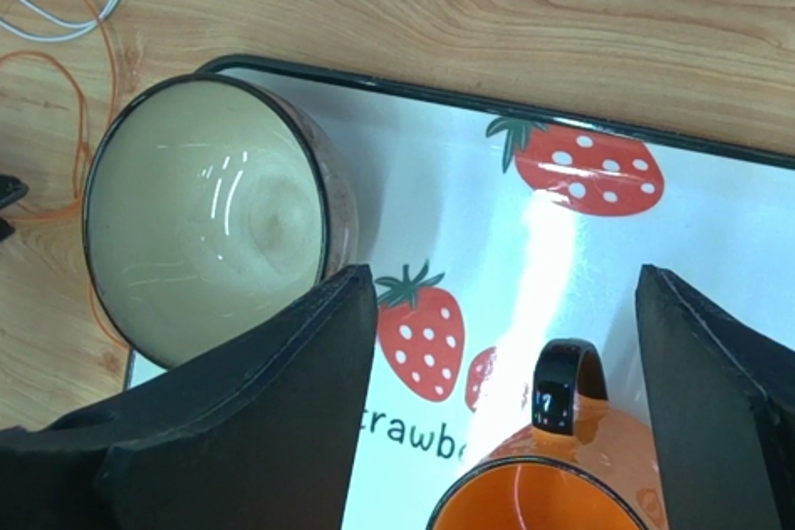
Q1. If this photo were printed as a transparency, would the strawberry-print tray near column 522, row 202 appear on the left or right when viewed face-up?
A1. right

Q2. Before grasping, the arm should get the strawberry-print tray near column 522, row 202 into the image centre. Should the camera yaw left or right?
A2. right

